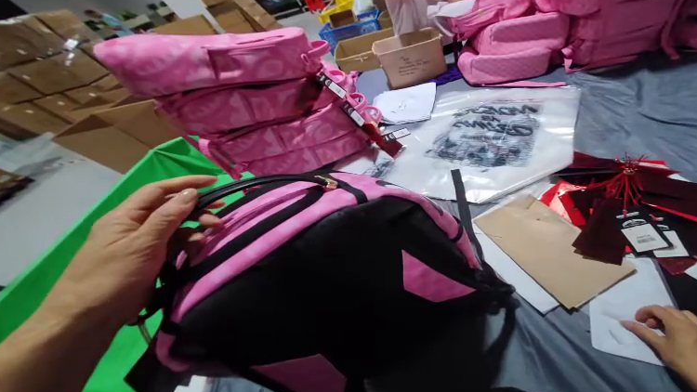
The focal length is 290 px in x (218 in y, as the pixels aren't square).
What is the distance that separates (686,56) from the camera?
691 millimetres

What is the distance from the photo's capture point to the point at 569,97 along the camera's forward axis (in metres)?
0.765

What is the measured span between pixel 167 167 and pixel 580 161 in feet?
9.472

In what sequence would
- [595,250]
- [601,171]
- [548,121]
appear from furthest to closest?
[548,121] → [601,171] → [595,250]

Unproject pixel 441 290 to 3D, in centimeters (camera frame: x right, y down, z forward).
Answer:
(11.5, 15.0, 36.5)

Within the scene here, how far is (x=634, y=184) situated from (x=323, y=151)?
2.767ft

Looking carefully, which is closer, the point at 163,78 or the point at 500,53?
the point at 163,78

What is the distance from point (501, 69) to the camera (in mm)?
906

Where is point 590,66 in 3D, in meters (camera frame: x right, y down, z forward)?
(0.873, -0.620, 0.820)

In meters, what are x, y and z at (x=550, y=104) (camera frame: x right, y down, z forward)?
(0.632, -0.376, 0.762)

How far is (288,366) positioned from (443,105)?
1.034 m

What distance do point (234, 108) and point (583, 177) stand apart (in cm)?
93.6

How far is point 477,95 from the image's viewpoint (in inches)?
38.38

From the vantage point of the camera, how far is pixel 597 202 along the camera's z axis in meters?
0.516

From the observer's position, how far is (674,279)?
16.99 inches

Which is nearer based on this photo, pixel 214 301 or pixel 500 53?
pixel 214 301

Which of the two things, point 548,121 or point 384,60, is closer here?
point 548,121

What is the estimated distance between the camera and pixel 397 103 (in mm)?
1132

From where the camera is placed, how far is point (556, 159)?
66.1 cm

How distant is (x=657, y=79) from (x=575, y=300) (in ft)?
3.176

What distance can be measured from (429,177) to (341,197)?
56.0 centimetres

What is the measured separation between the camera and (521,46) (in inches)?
34.07

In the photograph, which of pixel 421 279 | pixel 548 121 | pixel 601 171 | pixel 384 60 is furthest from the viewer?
pixel 384 60
